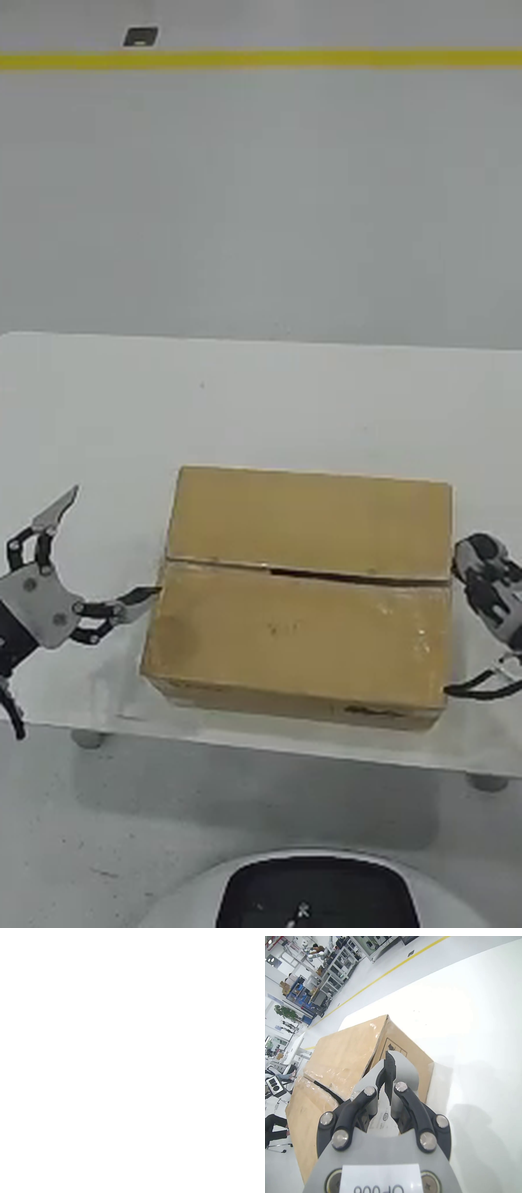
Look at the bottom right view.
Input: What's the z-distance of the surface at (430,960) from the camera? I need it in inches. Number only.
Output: 58.4
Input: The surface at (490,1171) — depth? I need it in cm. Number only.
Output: 14.8
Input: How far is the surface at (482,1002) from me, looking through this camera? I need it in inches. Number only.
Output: 9.4
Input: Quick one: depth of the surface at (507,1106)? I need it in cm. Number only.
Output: 16.3
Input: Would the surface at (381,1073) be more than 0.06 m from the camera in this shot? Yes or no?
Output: yes
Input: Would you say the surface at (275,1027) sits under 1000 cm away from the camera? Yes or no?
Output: yes
